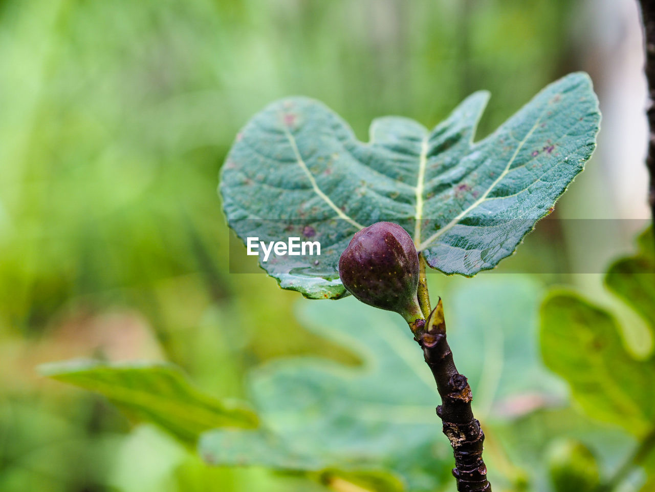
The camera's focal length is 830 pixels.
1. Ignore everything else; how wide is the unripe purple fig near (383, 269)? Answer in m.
About 0.031 meters.
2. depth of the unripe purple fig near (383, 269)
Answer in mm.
The unripe purple fig near (383, 269) sits about 319 millimeters away.
